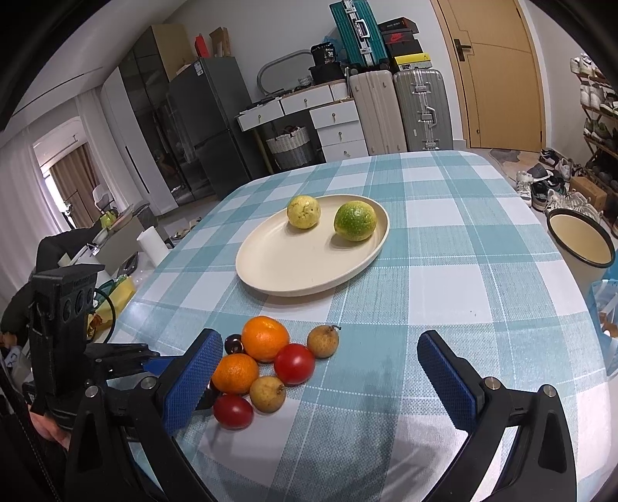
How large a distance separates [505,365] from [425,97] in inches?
66.31

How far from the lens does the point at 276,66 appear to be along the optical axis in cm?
156.4

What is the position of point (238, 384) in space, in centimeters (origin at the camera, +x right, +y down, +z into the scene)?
(-6.2, 8.8, 15.6)

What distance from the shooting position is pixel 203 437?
0.485 feet

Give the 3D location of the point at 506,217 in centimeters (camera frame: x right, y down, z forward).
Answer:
(25.1, -6.8, 24.1)

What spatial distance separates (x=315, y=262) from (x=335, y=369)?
13.8cm

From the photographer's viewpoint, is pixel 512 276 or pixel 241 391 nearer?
pixel 241 391

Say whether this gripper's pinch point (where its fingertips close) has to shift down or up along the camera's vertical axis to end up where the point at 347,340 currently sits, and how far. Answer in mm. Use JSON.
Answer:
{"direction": "down", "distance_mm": 25}

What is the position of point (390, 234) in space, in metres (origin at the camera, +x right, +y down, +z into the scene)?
(0.088, -0.042, 0.286)

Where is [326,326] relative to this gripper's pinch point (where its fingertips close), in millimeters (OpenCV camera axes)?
(4, 10, 55)

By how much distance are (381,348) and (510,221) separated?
0.243 metres

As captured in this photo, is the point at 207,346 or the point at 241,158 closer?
the point at 207,346

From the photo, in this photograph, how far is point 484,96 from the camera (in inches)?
50.14

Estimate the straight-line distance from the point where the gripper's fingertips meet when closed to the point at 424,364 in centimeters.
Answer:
5.8

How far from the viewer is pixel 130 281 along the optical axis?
1.765 ft

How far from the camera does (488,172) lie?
13.59 inches

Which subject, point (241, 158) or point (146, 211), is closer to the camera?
point (146, 211)

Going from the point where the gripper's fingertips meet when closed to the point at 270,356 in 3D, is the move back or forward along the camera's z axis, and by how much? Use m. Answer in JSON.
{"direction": "forward", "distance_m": 0.050}

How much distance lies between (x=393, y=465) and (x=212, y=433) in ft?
0.478

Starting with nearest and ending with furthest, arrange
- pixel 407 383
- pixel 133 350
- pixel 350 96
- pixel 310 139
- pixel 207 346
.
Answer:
pixel 207 346, pixel 407 383, pixel 133 350, pixel 350 96, pixel 310 139

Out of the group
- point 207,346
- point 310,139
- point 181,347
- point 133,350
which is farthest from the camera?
point 310,139

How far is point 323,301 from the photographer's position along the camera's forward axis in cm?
23.6

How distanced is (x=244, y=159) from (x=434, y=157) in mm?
1872

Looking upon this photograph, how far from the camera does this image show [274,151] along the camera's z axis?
180.7 centimetres

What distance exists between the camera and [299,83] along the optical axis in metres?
1.649

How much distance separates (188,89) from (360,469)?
99.20 inches

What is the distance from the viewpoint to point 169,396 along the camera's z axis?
60 millimetres
